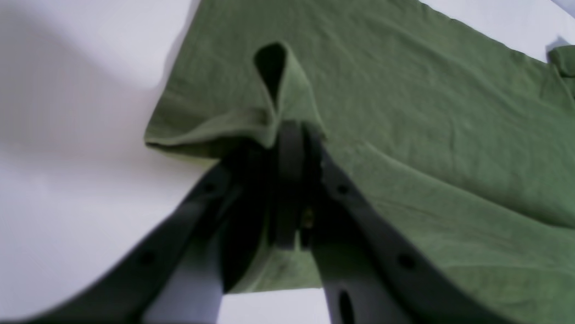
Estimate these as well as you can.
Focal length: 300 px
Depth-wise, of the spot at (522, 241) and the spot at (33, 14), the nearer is the spot at (33, 14).
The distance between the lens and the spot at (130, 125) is 20.6 centimeters.
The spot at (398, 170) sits 26.7 centimeters from the camera.
